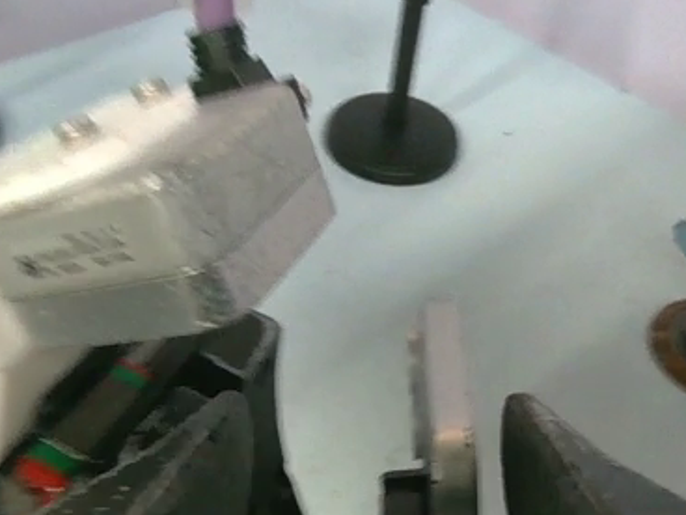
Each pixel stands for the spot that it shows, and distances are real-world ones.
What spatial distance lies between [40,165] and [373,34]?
73.4 centimetres

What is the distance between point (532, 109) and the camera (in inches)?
29.17

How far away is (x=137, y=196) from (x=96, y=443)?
56mm

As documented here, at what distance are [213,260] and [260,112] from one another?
26 millimetres

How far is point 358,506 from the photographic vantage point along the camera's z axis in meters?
0.429

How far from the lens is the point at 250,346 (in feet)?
0.559

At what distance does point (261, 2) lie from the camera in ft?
2.757

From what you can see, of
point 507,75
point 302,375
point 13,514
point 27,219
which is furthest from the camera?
point 507,75

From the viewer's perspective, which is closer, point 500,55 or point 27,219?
point 27,219

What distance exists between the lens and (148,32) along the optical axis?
0.778 metres

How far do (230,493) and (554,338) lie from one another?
0.449m

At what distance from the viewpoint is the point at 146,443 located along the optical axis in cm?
14.5

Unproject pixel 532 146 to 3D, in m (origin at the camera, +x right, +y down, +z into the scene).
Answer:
(0.164, -0.095, 0.697)

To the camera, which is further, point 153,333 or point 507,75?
point 507,75

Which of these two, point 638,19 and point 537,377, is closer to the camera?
point 537,377

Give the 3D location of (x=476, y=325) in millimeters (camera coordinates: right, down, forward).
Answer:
(90, 46, 536)

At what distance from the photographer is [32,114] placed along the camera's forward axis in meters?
0.666

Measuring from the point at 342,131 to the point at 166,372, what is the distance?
0.528 m

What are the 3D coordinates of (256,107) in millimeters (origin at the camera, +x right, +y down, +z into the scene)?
(-13, -22, 122)

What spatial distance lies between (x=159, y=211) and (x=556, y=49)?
797 mm

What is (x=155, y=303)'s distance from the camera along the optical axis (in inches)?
4.39

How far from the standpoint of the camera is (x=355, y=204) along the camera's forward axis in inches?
24.37

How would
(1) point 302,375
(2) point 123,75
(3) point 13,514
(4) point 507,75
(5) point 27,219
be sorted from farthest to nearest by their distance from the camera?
(4) point 507,75 → (2) point 123,75 → (1) point 302,375 → (3) point 13,514 → (5) point 27,219
